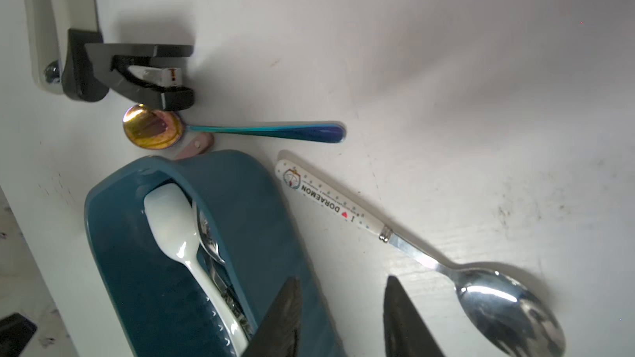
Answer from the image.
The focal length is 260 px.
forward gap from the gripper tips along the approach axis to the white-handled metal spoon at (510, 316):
2.3cm.
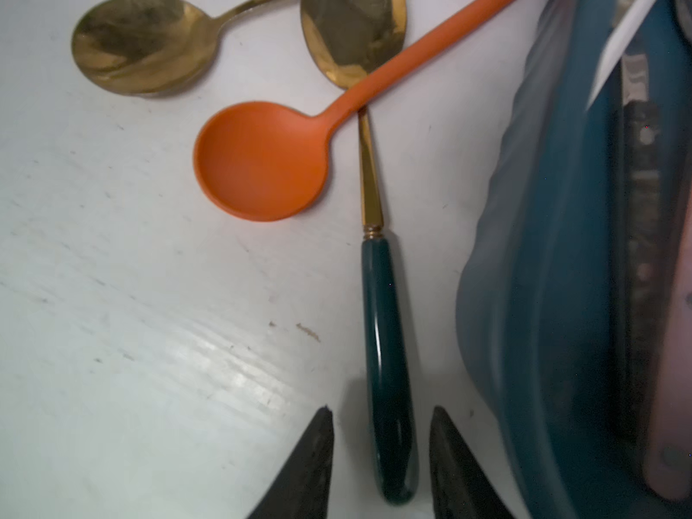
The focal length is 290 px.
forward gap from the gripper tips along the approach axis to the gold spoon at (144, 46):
6.9cm.
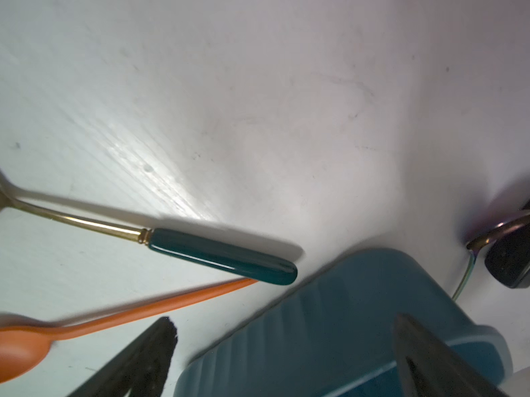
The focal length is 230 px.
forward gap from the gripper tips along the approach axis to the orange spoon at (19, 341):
2.3cm.
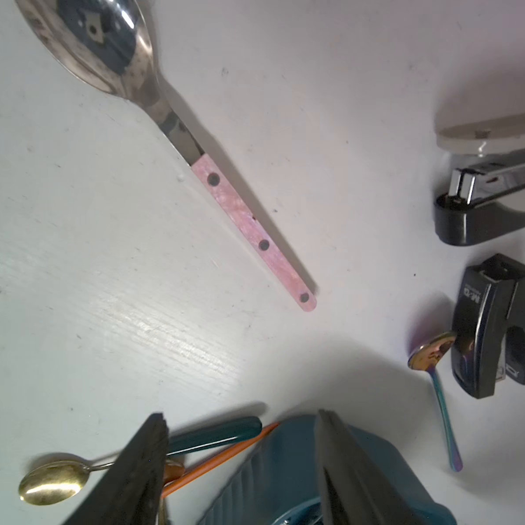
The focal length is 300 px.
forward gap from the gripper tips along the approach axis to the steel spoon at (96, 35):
8.9cm.
